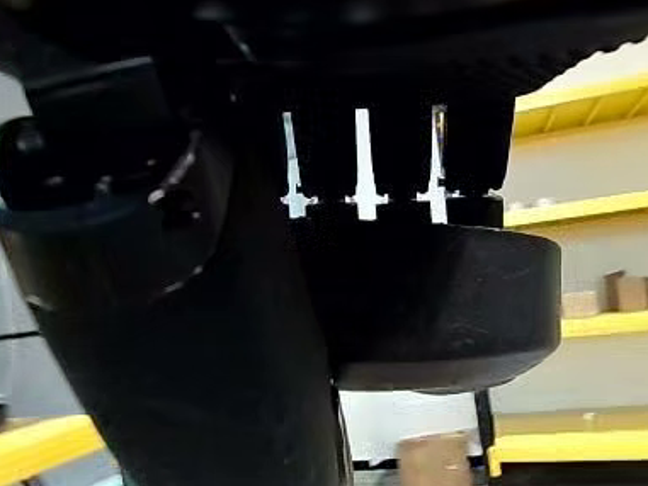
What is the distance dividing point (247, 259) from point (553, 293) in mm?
74

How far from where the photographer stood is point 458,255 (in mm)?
96

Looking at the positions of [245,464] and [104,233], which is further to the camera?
[245,464]

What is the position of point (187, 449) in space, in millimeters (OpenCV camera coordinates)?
(-21, 31, 78)

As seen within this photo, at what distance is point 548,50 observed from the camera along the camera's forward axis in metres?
0.065

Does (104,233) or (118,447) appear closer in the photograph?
(104,233)

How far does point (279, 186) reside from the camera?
0.251 ft

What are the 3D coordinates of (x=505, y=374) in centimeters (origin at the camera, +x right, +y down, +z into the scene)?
(3.7, 2.7, 10.3)

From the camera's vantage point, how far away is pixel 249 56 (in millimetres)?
62

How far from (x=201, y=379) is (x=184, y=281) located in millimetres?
16

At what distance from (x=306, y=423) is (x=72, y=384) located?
0.035 meters

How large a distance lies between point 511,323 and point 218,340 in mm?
60

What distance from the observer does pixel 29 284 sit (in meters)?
0.064

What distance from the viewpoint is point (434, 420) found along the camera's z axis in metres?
1.744

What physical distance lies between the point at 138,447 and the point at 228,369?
2.2cm

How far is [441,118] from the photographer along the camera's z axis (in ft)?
0.357

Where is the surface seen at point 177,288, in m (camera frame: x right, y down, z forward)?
(-0.018, 0.006, 0.063)

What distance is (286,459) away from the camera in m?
0.080

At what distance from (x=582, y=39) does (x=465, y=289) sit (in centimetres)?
4.8

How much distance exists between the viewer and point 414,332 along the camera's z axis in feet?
0.308
